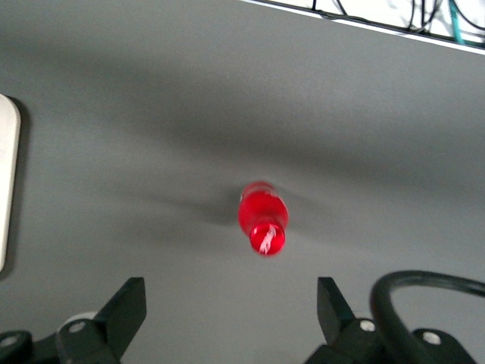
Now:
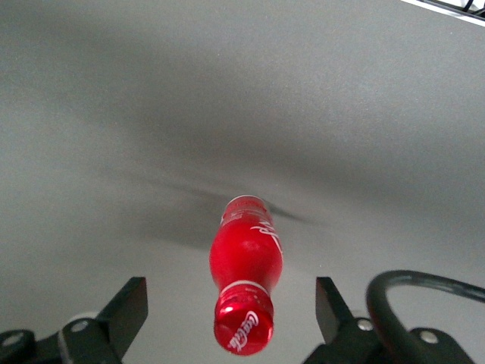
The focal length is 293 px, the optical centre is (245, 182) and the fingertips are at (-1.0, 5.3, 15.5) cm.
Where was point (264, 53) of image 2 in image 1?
[263, 73]
